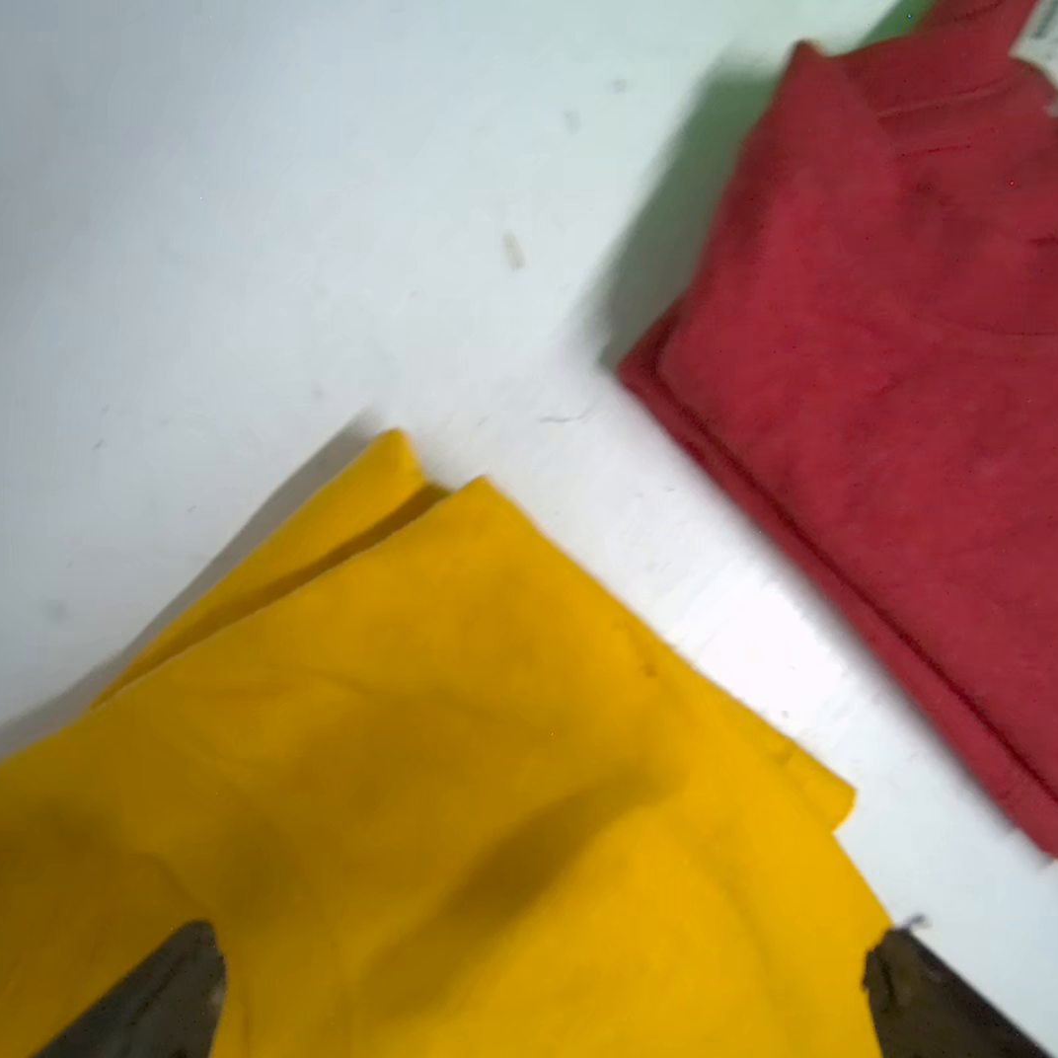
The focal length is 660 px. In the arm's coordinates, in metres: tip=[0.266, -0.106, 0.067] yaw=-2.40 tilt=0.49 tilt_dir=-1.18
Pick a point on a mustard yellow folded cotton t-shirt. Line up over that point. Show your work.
Mustard yellow folded cotton t-shirt: at (437, 801)
Going straight down, the gripper lands at: (517, 837)
Offset right in the picture ≈ -0.016 m
Offset up in the picture ≈ 0.008 m
Picture right, in the arm's axes = (cos(yaw), sin(yaw)) = (cos(-2.40), sin(-2.40)) = (-0.737, -0.675)
Picture up, in the arm's axes = (-sin(yaw), cos(yaw)) = (0.675, -0.737)
Move = offset right × picture right + offset up × picture up = -0.016 × (-0.737, -0.675) + 0.008 × (0.675, -0.737) = (0.017, 0.005) m
Goal = tip + move = (0.266, -0.106) + (0.017, 0.005) = (0.283, -0.101) m
Length of the move = √(0.017² + 0.005²) = 0.018 m
Lined up before the move (within 0.02 m)? 0.018 < 0.02, so yes
